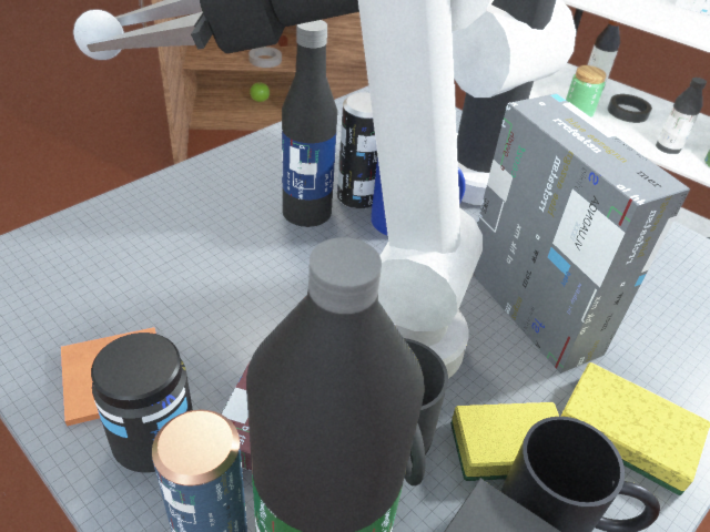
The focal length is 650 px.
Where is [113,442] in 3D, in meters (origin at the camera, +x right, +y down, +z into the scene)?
(-0.186, 0.136, 0.503)

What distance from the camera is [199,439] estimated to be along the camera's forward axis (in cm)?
40.3

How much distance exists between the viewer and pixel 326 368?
280 millimetres

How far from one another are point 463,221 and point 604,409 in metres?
0.209

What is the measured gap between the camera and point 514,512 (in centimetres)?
44.5

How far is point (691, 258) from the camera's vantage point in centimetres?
77.9

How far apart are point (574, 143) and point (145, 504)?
1.497 ft

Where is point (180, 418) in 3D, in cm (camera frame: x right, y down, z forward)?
(-11.1, 9.7, 41.3)

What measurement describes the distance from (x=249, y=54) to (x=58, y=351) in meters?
1.885

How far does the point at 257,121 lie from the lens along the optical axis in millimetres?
2477

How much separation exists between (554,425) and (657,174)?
0.718 feet

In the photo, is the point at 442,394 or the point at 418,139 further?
the point at 442,394

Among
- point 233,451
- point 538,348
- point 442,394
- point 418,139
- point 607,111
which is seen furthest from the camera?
point 607,111

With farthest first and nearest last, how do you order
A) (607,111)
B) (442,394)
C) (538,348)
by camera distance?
(607,111) → (538,348) → (442,394)

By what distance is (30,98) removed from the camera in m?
2.495

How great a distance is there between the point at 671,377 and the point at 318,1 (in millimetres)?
483

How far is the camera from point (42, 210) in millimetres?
2016

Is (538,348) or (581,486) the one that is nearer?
(581,486)

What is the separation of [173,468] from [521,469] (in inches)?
9.43

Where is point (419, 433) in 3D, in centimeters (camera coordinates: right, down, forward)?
(4.9, 12.6, 49.0)

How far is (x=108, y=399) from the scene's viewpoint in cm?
46.4

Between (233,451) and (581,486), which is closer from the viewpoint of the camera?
(233,451)

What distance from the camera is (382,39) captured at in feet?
1.393
